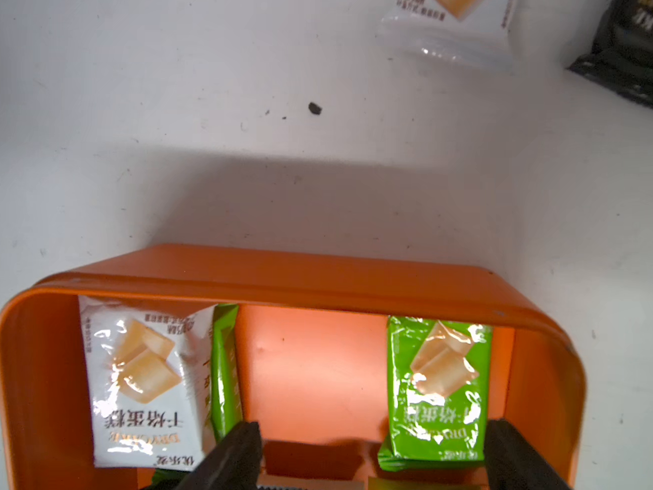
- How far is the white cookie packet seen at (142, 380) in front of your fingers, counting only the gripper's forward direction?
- 3.3 cm
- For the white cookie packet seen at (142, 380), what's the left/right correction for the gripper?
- left by 9.0 cm
